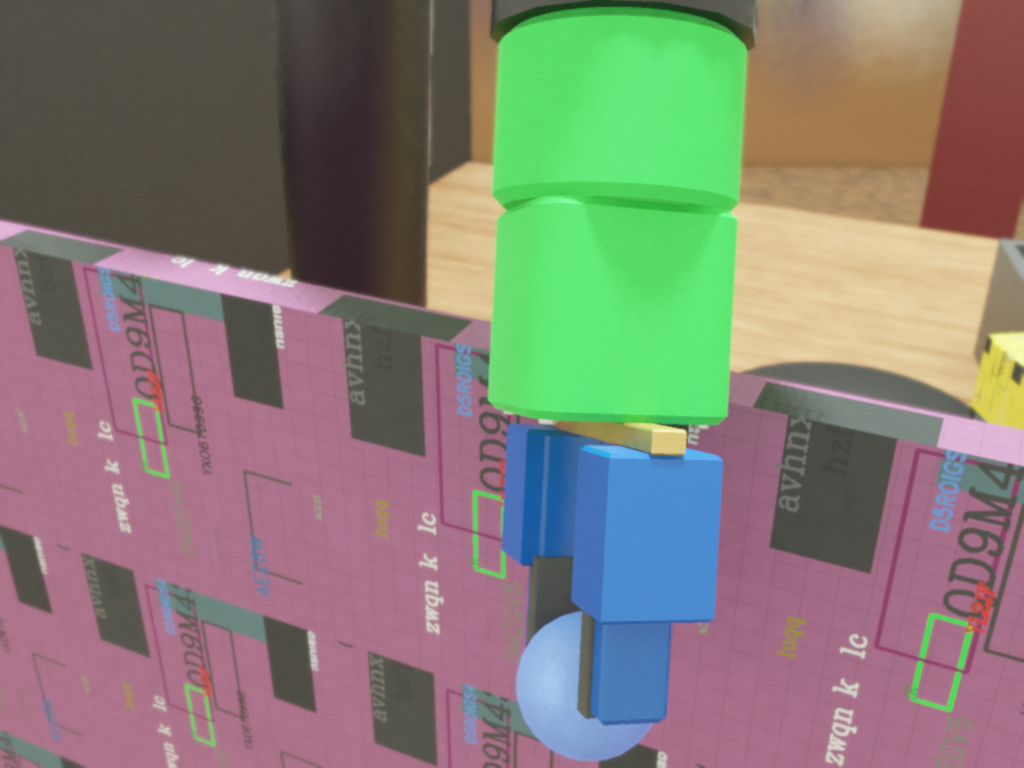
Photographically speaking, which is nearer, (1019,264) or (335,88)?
(335,88)

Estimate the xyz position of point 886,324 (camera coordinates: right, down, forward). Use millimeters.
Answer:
(390, -62, 1151)

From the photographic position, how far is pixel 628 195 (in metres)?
0.27

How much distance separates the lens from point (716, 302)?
11.07 inches

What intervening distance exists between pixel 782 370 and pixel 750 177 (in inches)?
125.49

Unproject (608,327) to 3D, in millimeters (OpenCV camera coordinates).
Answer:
(24, -14, 273)

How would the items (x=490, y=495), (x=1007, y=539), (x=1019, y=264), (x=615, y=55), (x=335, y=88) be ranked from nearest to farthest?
(x=615, y=55) < (x=1007, y=539) < (x=490, y=495) < (x=335, y=88) < (x=1019, y=264)

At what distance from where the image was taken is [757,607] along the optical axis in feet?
1.16

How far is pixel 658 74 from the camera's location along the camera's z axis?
26.7cm

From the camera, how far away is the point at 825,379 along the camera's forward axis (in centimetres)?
101.8

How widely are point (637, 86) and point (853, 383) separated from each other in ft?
2.63

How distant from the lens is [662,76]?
267 millimetres

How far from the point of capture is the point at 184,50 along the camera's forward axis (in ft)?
3.42

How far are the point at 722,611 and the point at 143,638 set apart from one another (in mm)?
286

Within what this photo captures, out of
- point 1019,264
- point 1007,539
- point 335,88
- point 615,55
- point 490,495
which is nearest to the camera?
point 615,55

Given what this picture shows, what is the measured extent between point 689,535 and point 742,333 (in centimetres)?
89.4

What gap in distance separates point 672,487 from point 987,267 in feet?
3.81

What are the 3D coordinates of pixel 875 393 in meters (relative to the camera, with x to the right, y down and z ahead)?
(0.329, 0.009, 1.000)

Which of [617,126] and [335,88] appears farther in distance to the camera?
[335,88]

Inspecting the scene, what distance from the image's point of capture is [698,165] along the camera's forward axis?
27.2cm

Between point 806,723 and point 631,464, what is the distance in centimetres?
16.0

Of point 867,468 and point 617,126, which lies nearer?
point 617,126

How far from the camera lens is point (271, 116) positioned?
1185 mm
